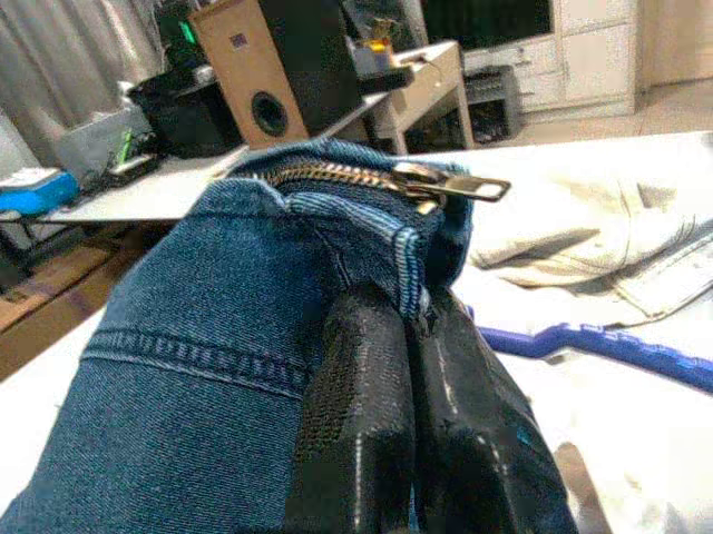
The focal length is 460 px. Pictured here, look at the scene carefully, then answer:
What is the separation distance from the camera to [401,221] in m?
0.088

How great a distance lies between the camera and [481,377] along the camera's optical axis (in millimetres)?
66

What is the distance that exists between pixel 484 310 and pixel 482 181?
9.81 inches

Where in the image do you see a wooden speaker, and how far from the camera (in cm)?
(263, 78), 94.3 cm

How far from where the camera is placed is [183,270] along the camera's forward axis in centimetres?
10.8

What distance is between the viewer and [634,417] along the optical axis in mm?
278

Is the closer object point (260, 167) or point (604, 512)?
point (260, 167)

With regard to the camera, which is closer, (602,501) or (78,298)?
(602,501)

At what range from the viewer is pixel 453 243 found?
0.333ft

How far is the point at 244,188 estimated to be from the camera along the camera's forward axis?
0.344 feet

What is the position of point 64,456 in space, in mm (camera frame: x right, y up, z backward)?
(-65, -42, -100)

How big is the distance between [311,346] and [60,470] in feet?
0.196

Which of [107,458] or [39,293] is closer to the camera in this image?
[107,458]

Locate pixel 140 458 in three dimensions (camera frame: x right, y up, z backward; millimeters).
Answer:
(-44, -39, -91)

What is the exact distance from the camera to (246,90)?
3.232 feet

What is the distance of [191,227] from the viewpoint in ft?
0.364

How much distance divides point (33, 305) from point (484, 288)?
3.830 ft
